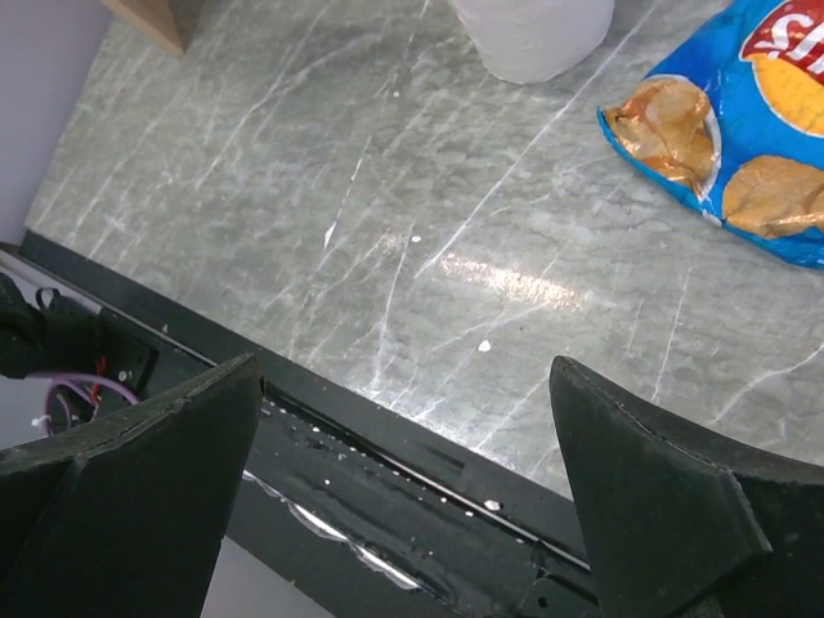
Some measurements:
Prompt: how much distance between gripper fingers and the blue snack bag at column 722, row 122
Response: 0.278 m

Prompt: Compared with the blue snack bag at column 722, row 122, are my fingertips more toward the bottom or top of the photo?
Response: bottom

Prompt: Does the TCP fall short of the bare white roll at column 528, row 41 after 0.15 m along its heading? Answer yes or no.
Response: yes

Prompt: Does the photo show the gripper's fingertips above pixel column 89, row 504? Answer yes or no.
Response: yes

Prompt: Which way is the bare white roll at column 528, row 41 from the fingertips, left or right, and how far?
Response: 0.078 m to the right

